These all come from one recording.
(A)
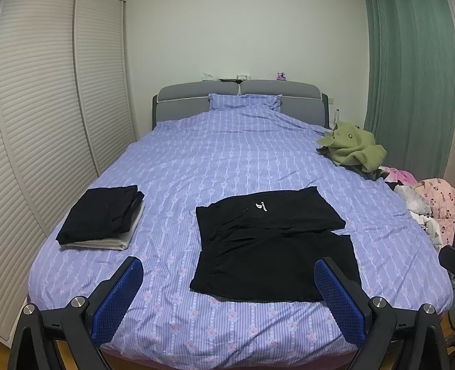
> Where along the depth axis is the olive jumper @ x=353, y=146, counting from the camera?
108.2 centimetres
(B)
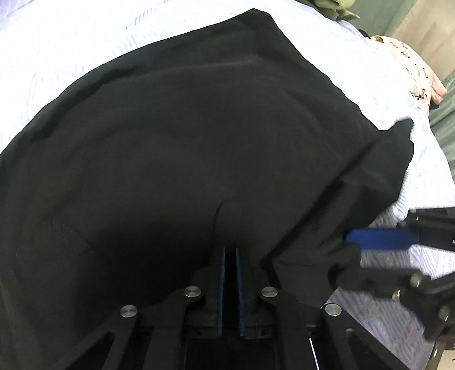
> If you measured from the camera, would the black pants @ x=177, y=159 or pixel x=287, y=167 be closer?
The black pants @ x=177, y=159
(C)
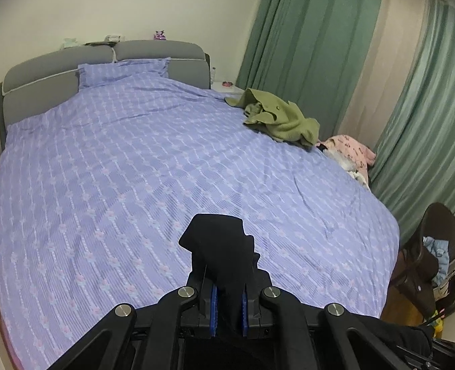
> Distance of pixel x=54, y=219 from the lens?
45.3 centimetres
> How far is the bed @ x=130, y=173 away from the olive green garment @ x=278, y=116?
94.2 centimetres
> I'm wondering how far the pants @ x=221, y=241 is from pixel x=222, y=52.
251.0 centimetres
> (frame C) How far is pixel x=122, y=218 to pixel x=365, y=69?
212.4 centimetres
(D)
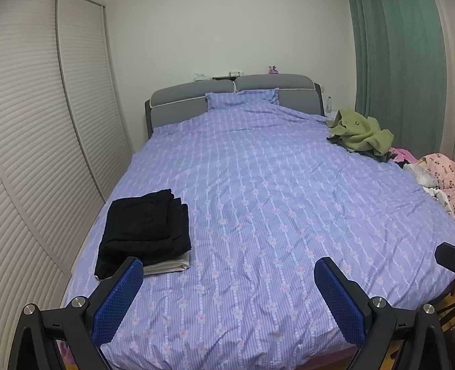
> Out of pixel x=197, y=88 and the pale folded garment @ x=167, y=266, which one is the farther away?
Pixel x=197, y=88
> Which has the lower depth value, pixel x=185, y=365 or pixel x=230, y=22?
Pixel x=185, y=365
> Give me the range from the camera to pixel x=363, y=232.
59.2 centimetres
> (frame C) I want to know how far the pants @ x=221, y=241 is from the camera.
10.1 centimetres
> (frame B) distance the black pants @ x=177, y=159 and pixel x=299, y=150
9.1 centimetres
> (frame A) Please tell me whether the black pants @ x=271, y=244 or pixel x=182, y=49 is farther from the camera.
Pixel x=182, y=49
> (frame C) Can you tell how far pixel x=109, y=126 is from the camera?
87.7 centimetres
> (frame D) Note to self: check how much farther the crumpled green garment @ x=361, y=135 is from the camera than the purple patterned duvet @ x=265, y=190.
24.5 centimetres
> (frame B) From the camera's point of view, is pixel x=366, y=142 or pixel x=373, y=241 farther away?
Pixel x=366, y=142
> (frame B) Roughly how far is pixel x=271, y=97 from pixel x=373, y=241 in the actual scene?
13.6 centimetres
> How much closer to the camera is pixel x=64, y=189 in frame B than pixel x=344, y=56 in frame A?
172.7 centimetres
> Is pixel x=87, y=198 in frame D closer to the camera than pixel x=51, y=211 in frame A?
No
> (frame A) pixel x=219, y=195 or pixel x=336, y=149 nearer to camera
Pixel x=219, y=195
